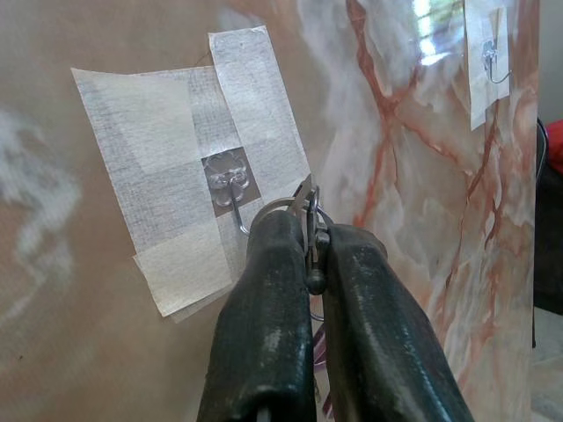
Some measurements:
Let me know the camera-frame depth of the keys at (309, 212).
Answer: About 11.5 centimeters
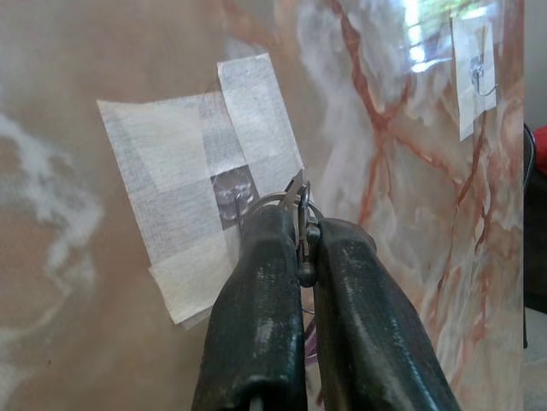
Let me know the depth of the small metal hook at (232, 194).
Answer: About 14.9 centimeters
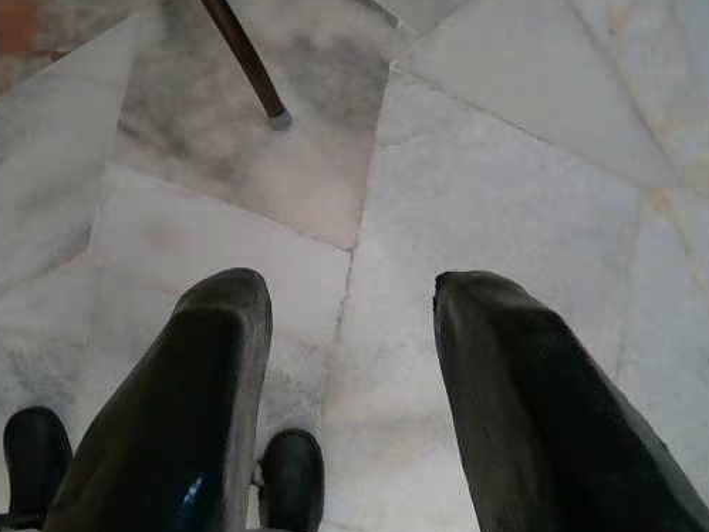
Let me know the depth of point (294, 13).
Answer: About 69.2 centimeters
